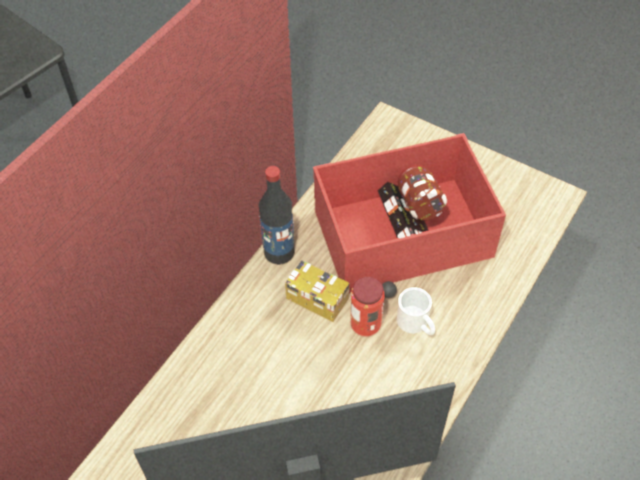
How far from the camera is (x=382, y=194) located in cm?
209.5

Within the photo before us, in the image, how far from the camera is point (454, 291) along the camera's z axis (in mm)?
2013

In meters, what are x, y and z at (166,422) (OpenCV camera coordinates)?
(-0.328, 0.390, 1.826)

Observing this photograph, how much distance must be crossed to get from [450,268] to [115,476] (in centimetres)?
89.4

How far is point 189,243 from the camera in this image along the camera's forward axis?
96.39 inches

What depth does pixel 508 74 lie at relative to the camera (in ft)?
11.714

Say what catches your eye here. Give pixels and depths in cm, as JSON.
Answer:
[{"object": "box", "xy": [317, 291], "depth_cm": 193.4}, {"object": "jar", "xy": [421, 192], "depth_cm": 198.7}]

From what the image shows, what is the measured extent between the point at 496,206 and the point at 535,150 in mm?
1452

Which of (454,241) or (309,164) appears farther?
(309,164)

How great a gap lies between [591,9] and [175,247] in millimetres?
2392

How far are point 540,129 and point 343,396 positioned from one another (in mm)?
1902

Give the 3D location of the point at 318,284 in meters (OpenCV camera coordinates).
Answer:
(-0.003, 0.101, 1.945)

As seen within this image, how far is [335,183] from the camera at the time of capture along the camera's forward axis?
2.082 meters

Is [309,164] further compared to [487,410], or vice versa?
[309,164]

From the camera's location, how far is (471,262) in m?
2.055

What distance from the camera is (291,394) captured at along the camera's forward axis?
73.30 inches

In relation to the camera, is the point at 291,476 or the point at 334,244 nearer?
the point at 291,476

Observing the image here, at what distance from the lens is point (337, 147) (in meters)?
3.341
